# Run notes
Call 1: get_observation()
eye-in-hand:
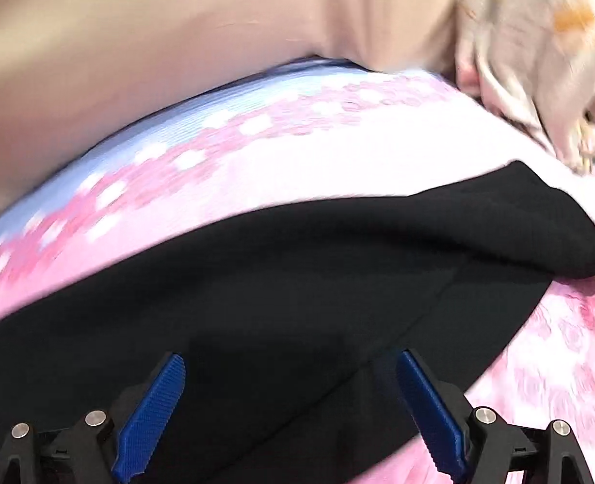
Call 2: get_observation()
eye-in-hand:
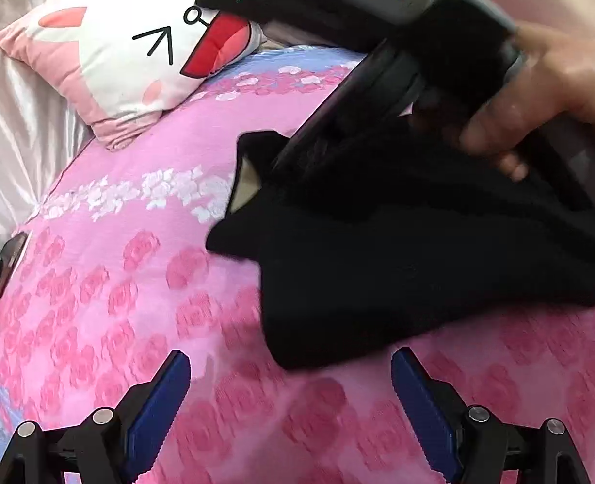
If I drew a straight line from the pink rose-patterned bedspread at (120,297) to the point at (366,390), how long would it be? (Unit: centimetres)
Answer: 16.9
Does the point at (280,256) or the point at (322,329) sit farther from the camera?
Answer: point at (280,256)
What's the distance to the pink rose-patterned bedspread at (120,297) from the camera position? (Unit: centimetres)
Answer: 18.1
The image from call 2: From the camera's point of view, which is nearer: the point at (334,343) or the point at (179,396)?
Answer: point at (179,396)
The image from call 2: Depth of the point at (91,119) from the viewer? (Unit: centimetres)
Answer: 34.1
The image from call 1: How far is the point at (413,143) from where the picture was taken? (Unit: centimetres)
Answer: 30.7
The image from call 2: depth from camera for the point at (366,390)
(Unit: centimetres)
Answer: 12.1
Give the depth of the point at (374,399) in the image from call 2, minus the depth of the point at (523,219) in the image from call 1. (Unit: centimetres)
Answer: -6.9
